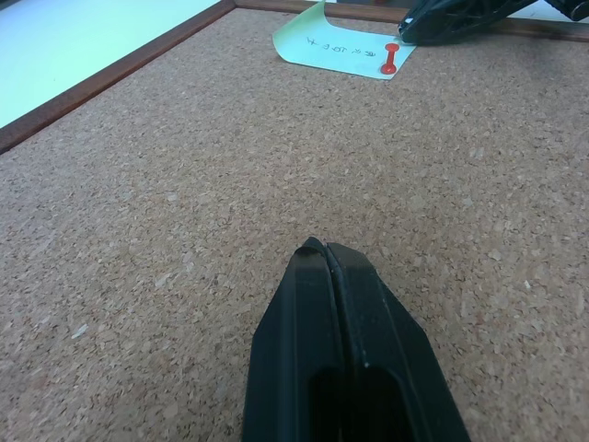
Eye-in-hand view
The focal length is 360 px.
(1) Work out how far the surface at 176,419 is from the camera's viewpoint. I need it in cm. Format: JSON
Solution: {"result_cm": 8.5}
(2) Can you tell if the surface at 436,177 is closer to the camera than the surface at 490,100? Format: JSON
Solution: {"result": true}
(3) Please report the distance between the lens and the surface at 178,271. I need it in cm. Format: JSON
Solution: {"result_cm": 11.2}
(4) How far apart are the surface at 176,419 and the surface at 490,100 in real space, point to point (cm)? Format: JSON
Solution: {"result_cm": 16.7}
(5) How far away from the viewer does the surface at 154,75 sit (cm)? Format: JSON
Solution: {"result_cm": 20.5}
